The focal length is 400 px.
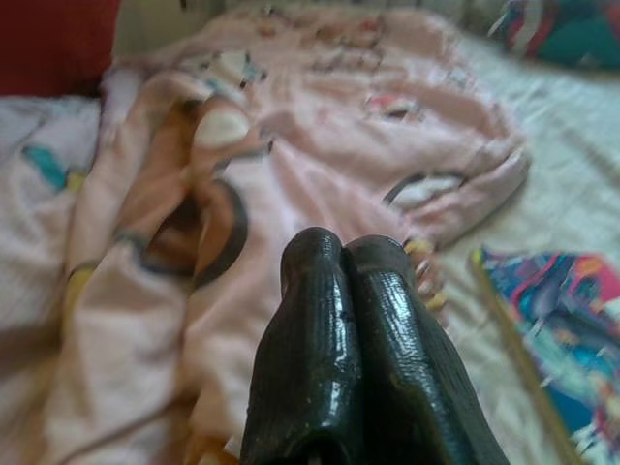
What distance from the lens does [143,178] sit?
0.288 metres

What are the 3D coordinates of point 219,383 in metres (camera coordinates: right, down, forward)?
(-0.044, 0.076, 0.191)

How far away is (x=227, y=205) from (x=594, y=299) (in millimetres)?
335

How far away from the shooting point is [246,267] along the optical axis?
0.231 metres

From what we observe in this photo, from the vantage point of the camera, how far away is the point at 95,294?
211 mm

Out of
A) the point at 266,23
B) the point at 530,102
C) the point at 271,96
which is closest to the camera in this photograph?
the point at 271,96

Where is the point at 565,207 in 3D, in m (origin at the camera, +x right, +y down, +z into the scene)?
(0.316, -0.027, 0.474)

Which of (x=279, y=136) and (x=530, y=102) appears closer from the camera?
(x=279, y=136)

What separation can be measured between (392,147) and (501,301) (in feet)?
0.644

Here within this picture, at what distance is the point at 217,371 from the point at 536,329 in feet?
0.858

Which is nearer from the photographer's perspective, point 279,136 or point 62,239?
point 62,239

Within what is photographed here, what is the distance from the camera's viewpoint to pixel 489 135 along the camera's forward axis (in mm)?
569

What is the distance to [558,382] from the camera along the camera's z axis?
0.923 feet

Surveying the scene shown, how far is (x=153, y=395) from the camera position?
188 millimetres

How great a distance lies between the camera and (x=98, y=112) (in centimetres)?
44.6

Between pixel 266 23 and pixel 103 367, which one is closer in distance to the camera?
pixel 103 367

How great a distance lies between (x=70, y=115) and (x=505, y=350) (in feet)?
1.573

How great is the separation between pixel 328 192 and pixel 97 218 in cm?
18.1

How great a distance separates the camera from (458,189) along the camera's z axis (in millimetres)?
422

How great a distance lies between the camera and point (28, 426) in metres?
0.222

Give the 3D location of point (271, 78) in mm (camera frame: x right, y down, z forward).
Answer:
(-65, -262, 675)

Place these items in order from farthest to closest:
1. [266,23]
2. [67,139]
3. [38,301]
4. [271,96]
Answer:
[266,23]
[271,96]
[67,139]
[38,301]

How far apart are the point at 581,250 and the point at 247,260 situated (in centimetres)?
37.2
